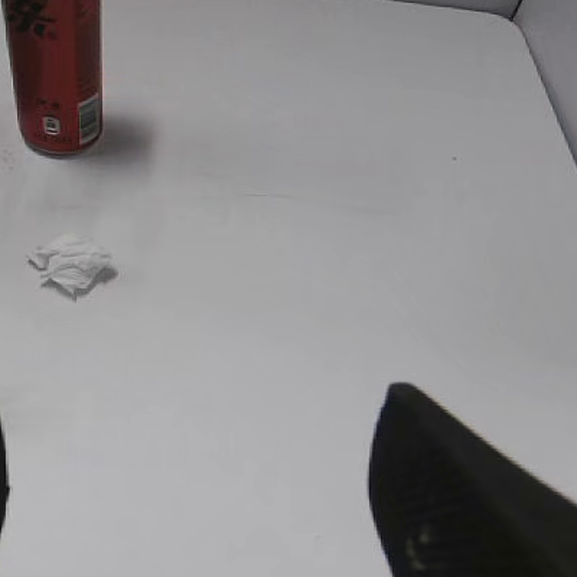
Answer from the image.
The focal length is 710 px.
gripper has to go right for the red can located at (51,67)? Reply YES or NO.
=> NO
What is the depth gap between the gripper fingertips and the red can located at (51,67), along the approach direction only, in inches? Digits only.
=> 13.2
